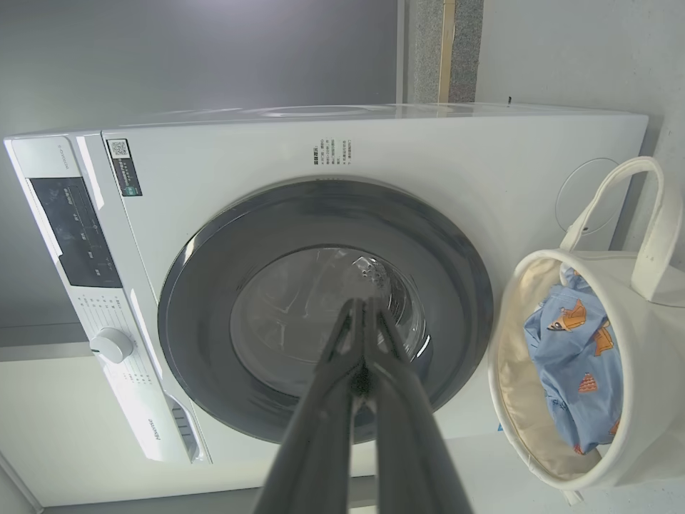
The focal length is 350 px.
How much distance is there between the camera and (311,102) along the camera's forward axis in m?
1.323

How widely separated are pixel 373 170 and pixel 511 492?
1.006 metres

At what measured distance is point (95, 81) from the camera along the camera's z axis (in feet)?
4.091

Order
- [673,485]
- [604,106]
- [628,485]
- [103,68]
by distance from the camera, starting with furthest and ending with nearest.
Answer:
1. [103,68]
2. [604,106]
3. [673,485]
4. [628,485]

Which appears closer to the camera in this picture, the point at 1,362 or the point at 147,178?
the point at 147,178

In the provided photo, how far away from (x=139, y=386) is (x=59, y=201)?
0.298m

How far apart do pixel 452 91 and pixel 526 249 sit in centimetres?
67.8

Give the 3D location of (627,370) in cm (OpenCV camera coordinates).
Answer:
(26.0, 10.4, 29.8)

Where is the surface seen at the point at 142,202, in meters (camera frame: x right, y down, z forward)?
(-0.240, -0.066, 0.432)

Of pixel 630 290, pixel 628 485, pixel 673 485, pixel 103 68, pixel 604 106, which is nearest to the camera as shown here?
pixel 630 290

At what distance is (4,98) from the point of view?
1.247 metres

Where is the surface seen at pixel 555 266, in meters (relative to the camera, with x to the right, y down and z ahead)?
(0.288, 0.013, 0.455)

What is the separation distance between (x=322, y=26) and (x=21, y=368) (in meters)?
1.613

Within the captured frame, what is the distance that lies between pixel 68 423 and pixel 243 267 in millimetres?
1460

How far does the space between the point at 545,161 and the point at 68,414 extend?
1764mm

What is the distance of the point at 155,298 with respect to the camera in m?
0.490

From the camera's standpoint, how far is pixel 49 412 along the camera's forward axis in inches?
53.23

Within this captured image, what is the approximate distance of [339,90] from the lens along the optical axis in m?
1.310

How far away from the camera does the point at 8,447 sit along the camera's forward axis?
140.2cm

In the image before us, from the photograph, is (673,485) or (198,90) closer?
(673,485)

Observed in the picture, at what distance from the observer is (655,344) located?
0.986ft

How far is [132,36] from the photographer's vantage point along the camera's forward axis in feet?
3.952

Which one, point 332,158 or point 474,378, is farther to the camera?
point 474,378
